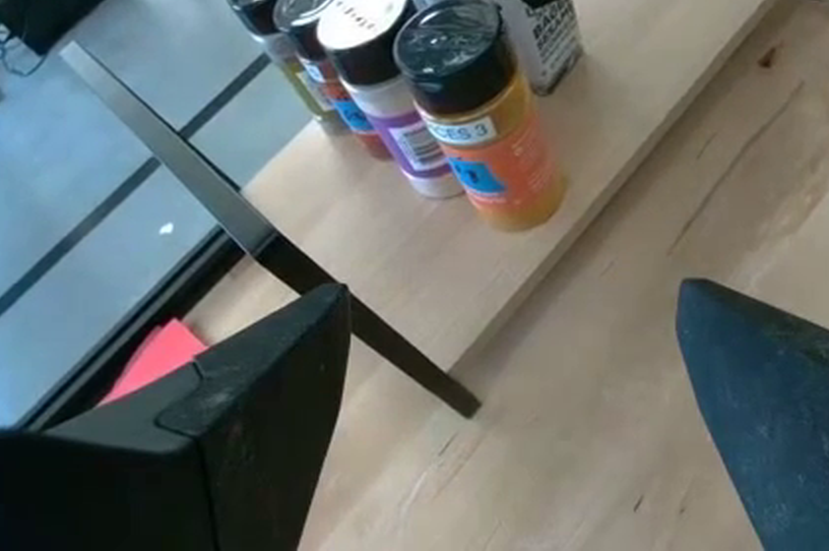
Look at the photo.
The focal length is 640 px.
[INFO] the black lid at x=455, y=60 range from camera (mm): 233
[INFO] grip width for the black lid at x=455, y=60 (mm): 38
